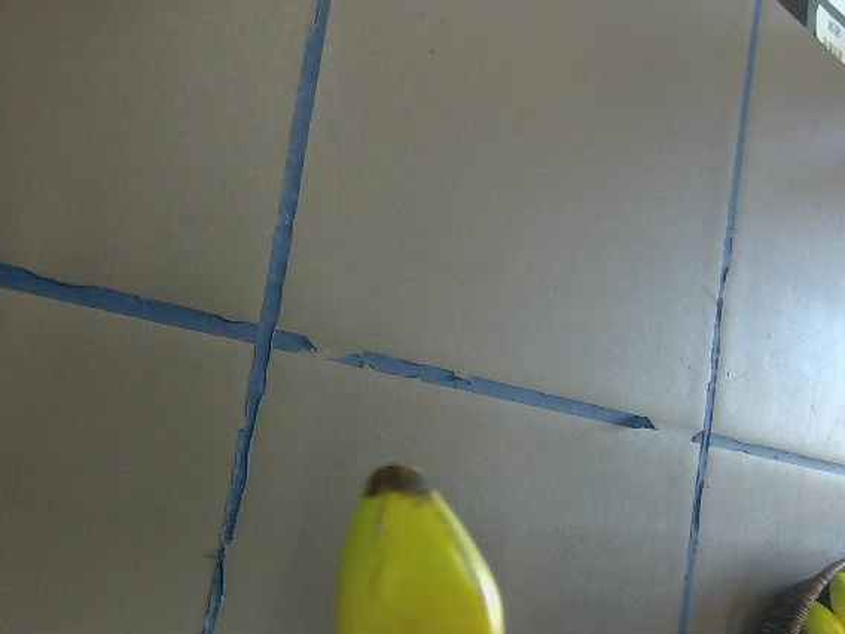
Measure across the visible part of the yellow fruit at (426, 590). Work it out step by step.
Actual size ≈ 3.3 cm
Edge pixels: (339, 590), (497, 590)
Size in the image = 497 - 339 = 158 px
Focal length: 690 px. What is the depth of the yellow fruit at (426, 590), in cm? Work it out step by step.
Depth = focal length * actual size / size in the image = 690 * 3.3 / 158 = 14.4 cm
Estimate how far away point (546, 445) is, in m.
0.46
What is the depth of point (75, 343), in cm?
30.0
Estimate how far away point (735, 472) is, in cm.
58.6
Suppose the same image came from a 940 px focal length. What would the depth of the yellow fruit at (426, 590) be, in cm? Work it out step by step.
Depth = focal length * actual size / size in the image = 940 * 3.3 / 158 = 19.6 cm
